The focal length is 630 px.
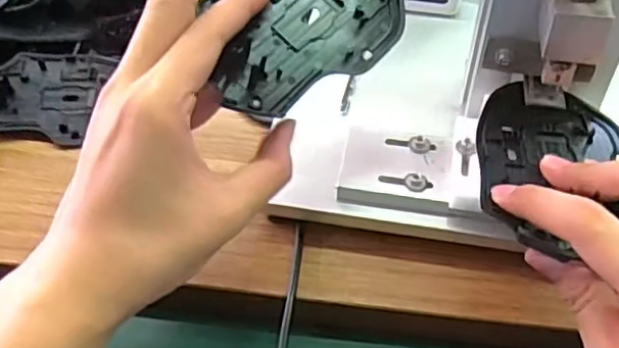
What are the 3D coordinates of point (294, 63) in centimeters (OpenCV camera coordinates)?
(-0.7, -5.1, 29.4)

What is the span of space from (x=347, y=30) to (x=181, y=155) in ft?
0.346

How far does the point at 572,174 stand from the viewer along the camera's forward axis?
0.921 ft

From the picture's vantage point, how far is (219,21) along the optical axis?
26.9cm

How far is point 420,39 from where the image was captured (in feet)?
1.496

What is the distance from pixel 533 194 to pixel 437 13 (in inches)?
9.51

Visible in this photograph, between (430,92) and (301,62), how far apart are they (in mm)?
147

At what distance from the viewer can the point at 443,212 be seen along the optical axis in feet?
1.098

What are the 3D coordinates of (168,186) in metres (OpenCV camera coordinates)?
(-0.056, 0.005, 0.252)

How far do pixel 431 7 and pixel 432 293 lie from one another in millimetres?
234

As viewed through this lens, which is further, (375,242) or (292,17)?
(375,242)

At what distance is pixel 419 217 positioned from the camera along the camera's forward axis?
0.341 m

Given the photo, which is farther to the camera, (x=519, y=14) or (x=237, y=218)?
(x=519, y=14)

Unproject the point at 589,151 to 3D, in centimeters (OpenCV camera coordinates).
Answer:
(13.8, -1.1, 31.0)

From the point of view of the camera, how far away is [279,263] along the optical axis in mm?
358

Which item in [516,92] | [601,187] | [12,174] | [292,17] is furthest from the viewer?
[12,174]

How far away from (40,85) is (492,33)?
0.304 meters

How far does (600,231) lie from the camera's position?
0.241 metres

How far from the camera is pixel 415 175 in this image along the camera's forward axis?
0.345 m

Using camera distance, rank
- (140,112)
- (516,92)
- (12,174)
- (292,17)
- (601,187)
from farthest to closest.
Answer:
(12,174)
(516,92)
(292,17)
(601,187)
(140,112)

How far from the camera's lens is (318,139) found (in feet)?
1.242

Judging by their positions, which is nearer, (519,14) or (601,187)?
(601,187)
